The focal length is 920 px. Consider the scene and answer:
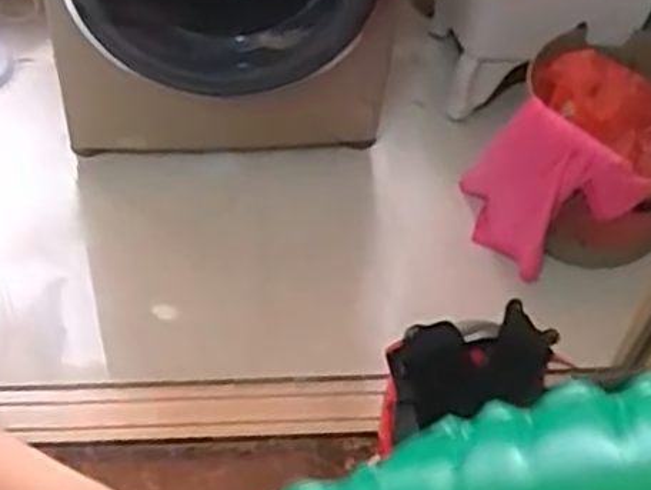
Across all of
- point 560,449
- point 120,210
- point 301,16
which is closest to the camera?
point 560,449

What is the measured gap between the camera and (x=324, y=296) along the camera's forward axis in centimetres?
226.8

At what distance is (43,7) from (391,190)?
34.76 inches

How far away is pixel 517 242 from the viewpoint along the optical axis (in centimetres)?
170.4

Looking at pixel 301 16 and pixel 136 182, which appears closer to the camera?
pixel 301 16

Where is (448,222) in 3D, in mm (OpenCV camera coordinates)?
(275, -52, 2086)

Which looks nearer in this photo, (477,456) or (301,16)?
(477,456)

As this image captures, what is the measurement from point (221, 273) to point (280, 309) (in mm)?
178

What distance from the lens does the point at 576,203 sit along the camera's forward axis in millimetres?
1547

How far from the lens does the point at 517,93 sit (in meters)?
1.918

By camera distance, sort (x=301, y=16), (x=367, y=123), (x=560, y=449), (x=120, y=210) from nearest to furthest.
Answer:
1. (x=560, y=449)
2. (x=301, y=16)
3. (x=367, y=123)
4. (x=120, y=210)

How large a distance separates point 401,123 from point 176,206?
52.0 centimetres

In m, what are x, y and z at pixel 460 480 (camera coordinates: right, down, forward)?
(0.034, 0.060, 0.242)

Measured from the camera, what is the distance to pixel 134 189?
1.957m

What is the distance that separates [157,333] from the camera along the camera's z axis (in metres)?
2.288

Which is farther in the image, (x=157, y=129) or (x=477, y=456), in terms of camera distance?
(x=157, y=129)

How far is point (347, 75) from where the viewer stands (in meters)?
1.636

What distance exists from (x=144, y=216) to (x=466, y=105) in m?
0.733

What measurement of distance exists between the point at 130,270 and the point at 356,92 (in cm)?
76.5

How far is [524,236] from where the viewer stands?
168.6 centimetres

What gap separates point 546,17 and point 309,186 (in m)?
0.584

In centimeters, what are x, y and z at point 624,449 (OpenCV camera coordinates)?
(7.4, 5.0, 23.5)

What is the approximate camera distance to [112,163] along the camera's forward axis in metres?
1.854
